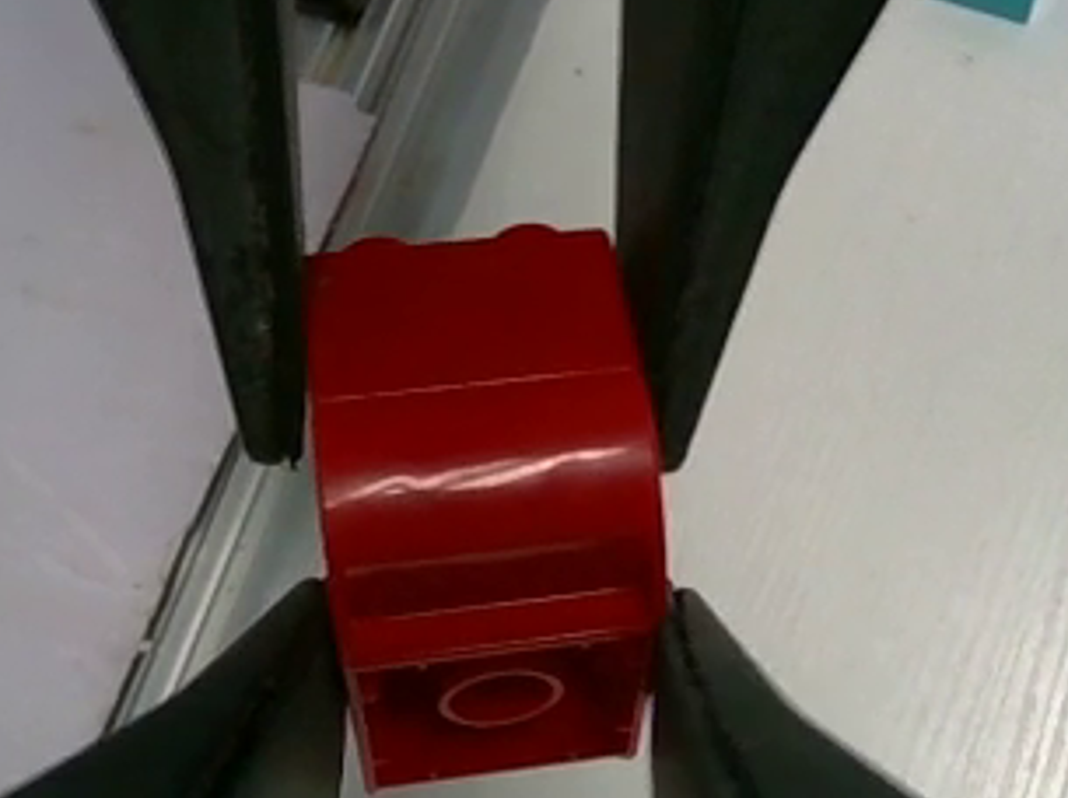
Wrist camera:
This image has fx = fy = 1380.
Give me a length estimate for the small red lego at column 484, row 456. 2.3 inches
